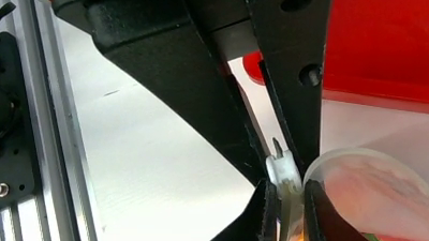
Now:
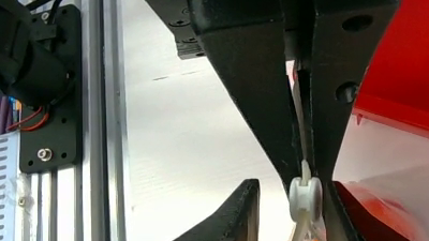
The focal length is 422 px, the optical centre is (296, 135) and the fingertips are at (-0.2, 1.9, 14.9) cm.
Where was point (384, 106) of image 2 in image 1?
[349, 82]
